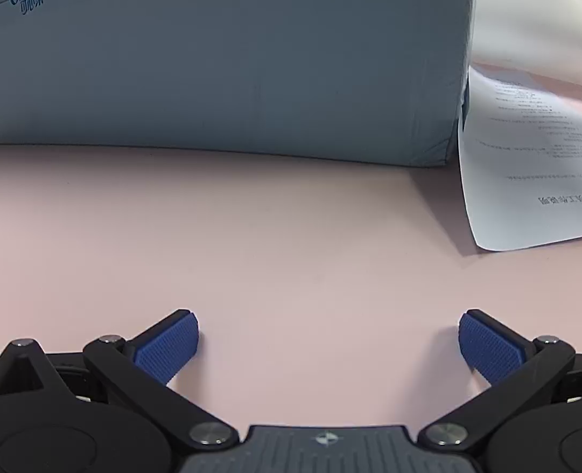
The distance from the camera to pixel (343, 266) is 8 cm.
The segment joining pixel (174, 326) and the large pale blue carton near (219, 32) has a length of 7 cm.
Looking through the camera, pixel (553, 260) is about 7 cm away.
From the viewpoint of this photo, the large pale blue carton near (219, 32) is 9 cm away.
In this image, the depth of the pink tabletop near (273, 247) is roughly 8 cm.
